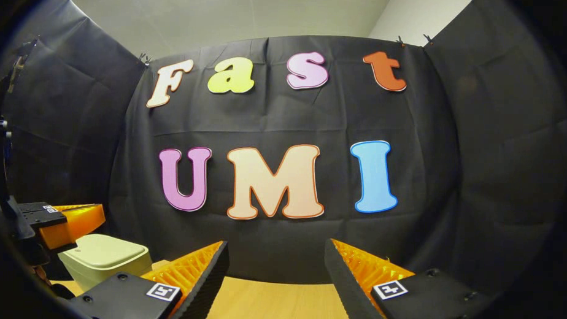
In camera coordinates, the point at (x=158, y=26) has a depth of 141.8 centimeters.
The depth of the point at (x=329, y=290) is 59.5 centimeters.
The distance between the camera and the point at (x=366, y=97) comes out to 76.6 centimeters.
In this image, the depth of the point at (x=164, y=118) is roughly 85.2 centimeters.
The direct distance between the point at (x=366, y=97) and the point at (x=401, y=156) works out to 32.8 centimeters.
